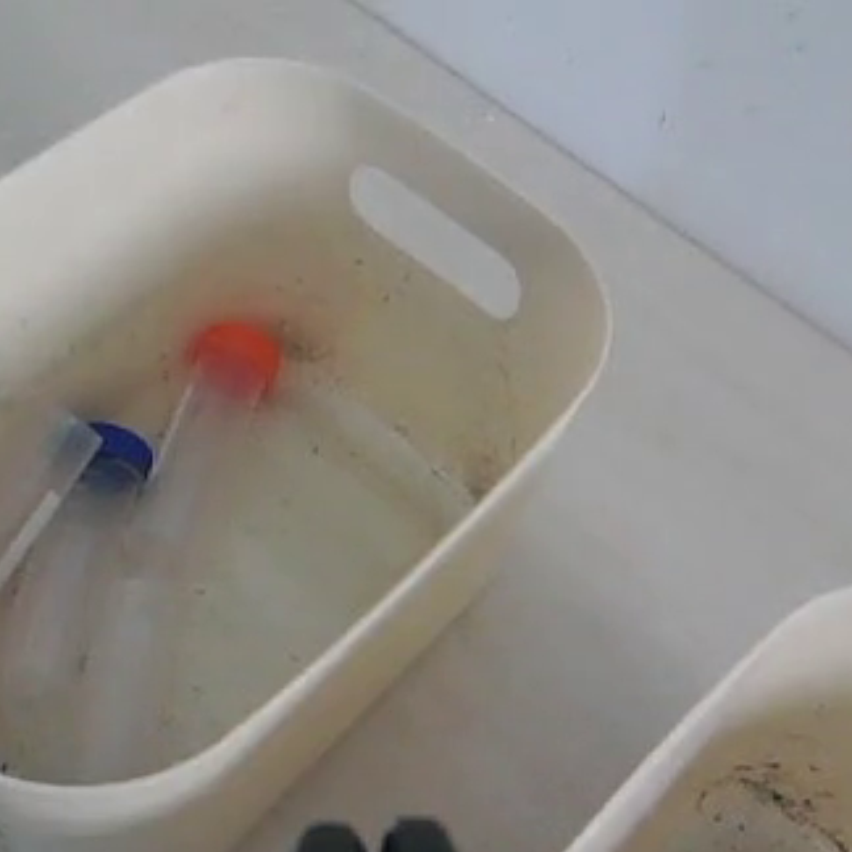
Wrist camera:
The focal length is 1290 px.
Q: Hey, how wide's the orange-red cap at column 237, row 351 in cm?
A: 3.8 cm.
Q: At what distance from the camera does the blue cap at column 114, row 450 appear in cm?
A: 48.1 cm.
